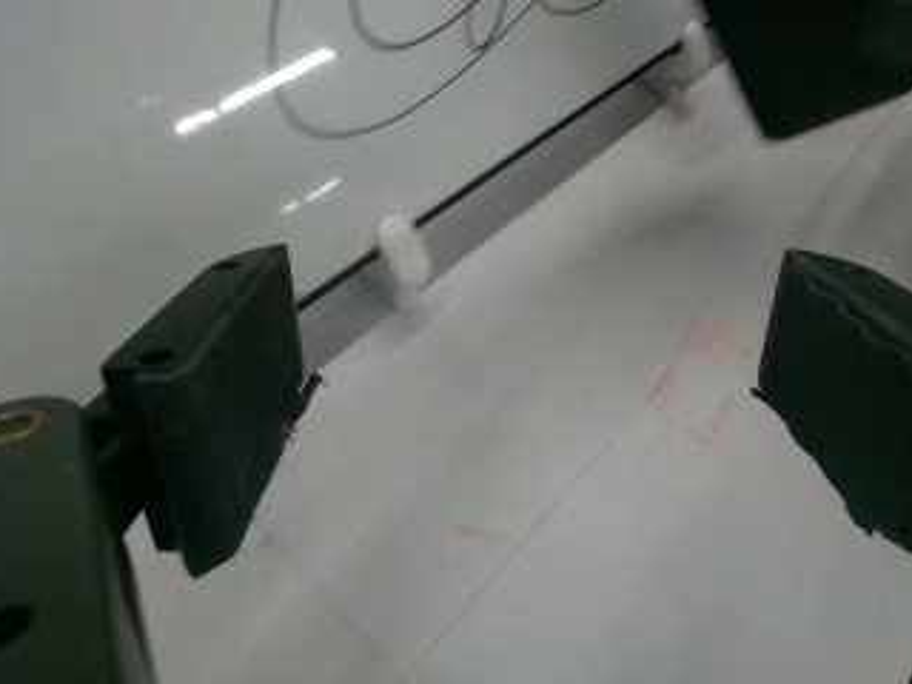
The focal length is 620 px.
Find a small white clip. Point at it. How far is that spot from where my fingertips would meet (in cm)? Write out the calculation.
Where the fingertips would meet: pixel (523, 315), depth: about 10.8 cm
Small white clip: pixel (403, 257), depth: about 18.2 cm
Ahead = object depth - fingertip depth = 18.2 - 10.8 = 7.4 cm
Right of the fingertips: about -3.2 cm
Down from the fingertips: about -2.0 cm
Straight-line distance = sqrt(ahead^2 + right^2 + down^2) = sqrt(7.4^2 + (-3.2)^2 + (-2.0)^2) = 8.3 cm
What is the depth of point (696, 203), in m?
0.260
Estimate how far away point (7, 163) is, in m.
0.122
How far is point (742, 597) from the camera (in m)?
0.182
